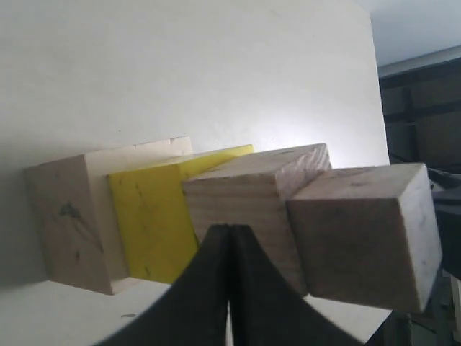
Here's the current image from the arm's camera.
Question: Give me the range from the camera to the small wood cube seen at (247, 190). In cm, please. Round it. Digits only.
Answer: 14

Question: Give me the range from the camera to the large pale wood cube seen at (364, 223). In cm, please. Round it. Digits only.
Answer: 12

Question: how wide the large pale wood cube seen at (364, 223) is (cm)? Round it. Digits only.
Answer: 5

